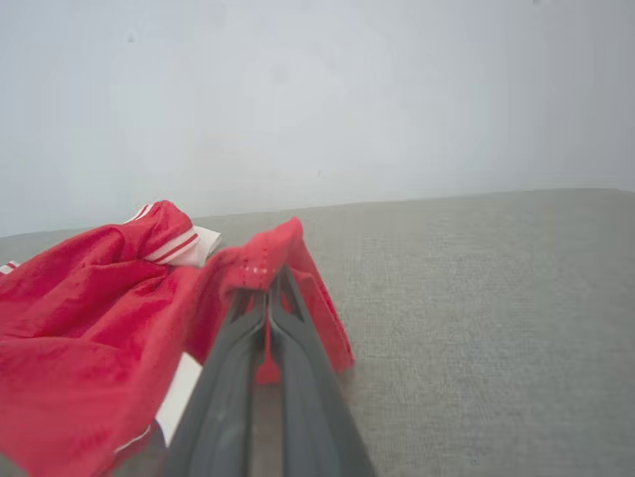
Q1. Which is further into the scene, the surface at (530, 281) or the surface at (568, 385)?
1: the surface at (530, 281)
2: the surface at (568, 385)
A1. 1: the surface at (530, 281)

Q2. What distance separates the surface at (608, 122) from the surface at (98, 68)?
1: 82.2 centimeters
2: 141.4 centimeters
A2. 1: 82.2 centimeters

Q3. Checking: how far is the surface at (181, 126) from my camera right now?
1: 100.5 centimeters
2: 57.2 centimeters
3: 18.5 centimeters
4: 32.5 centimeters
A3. 2: 57.2 centimeters

